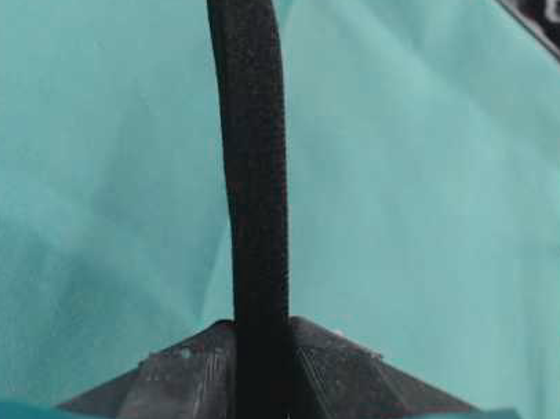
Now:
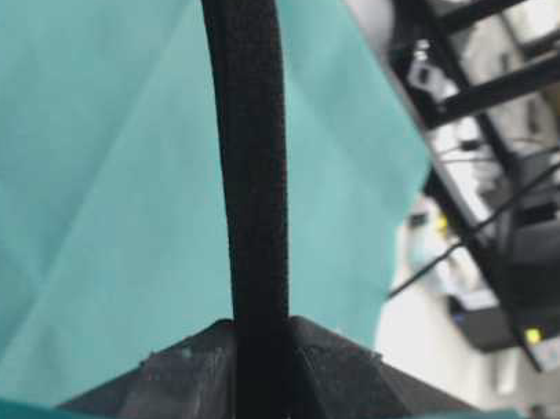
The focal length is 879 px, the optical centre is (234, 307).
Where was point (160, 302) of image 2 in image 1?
[320, 314]
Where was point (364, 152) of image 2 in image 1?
[510, 106]
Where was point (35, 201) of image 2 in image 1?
[175, 246]
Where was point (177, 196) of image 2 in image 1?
[317, 204]
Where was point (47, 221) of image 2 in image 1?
[191, 261]
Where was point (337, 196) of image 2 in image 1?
[489, 160]
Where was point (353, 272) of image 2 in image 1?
[523, 234]
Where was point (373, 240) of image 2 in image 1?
[538, 195]
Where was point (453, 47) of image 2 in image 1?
out of view
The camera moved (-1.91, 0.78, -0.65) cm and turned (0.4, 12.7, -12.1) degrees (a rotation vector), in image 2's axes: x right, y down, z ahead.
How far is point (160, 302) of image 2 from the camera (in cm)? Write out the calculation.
In image 1: (320, 314)
Lens distortion: small
Without the rotation = (320, 314) rotated by (-0.4, -12.7, 12.1) degrees = (122, 317)
Parallax in x = 122 - 160 = -38 px
Pixels from centre = 122 - 234 = -112 px
Depth = (focal length · move right - pixels from centre · move ahead) / parallax = (879 · (-1.91) - (-112) · (-0.65)) / (-38) = (-1678.89 - 72.8) / (-38) = -1751.69 / (-38) = 46.1 cm
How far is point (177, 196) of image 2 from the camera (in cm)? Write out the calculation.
In image 1: (317, 204)
Lens distortion: small
Without the rotation = (317, 204) rotated by (-0.4, -12.7, 12.1) degrees = (142, 209)
Parallax in x = 142 - 177 = -35 px
Pixels from centre = 142 - 234 = -92 px
Depth = (focal length · move right - pixels from centre · move ahead) / parallax = (879 · (-1.91) - (-92) · (-0.65)) / (-35) = (-1678.89 - 59.8) / (-35) = -1738.69 / (-35) = 49.7 cm
